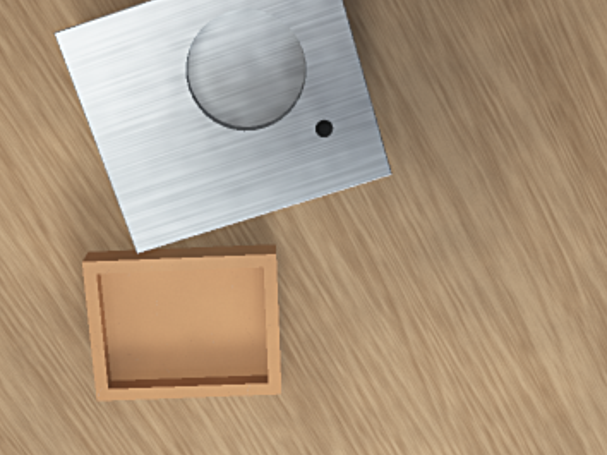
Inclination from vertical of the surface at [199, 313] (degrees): 90
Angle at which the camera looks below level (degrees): 73
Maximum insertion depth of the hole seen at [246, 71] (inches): 0.3
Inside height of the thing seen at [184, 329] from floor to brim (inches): 0.3
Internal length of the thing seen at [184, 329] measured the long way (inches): 2.7
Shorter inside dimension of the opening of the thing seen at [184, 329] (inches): 2.1
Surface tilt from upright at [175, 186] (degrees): 90
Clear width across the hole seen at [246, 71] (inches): 1.6
